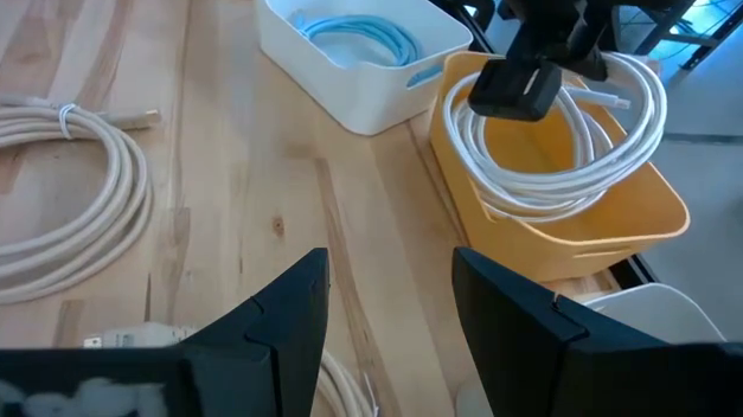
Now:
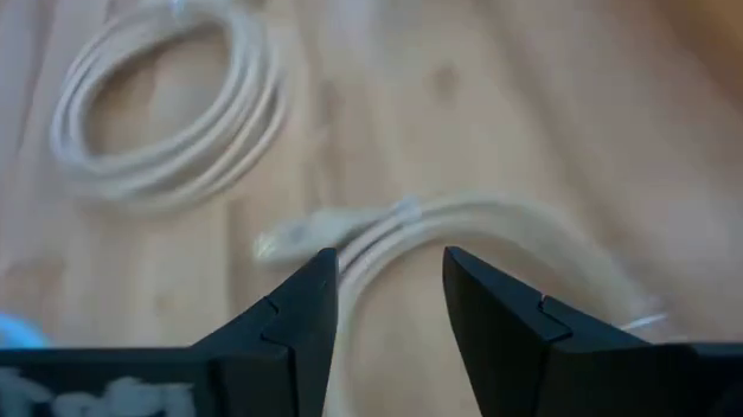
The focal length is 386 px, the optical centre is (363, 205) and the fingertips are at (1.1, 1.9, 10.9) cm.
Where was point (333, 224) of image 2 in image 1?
[160, 336]
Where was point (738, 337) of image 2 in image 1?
out of view
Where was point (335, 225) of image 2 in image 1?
[162, 337]
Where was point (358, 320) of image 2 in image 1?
out of view
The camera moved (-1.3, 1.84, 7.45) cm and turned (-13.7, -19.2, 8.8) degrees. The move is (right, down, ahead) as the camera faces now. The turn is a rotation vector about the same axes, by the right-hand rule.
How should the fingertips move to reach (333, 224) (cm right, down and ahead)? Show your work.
Match in image 1: (160, 336)
Lens distortion: small, but the parallax is too slight for a reliable depth
Depth: about 17.8 cm
Right of the camera = (x - centre x) * depth / focal length = (333 - 363) * 17.8 / 386 = -1.4 cm
Down from the camera = (y - centre y) * depth / focal length = (224 - 205) * 17.8 / 386 = 0.9 cm
Offset = (right, down, depth) - fingertips = (-1.4, 0.9, 17.8) - (1.1, 1.9, 10.9) = (-2.5, -1.0, 6.9) cm
Between the fingers? no
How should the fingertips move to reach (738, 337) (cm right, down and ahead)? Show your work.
Match in image 1: out of view, so can't triangulate
Depth: about 14.3 cm
Right of the camera: about 14.1 cm
Down from the camera: about 4.9 cm
Offset = (right, down, depth) - fingertips = (14.1, 4.9, 14.3) - (1.1, 1.9, 10.9) = (13.0, 3.0, 3.4) cm
Between the fingers? no
